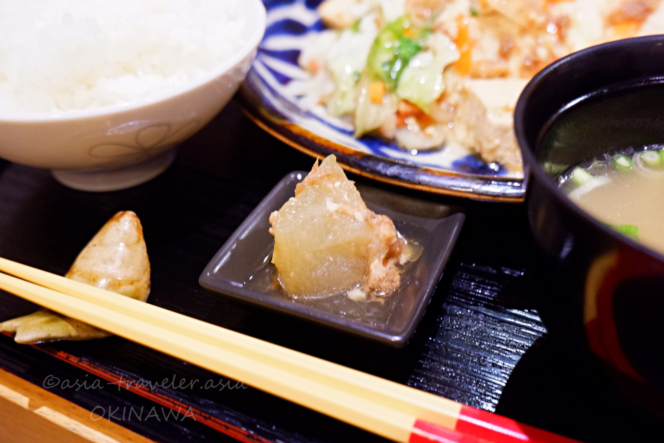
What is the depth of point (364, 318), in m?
0.22
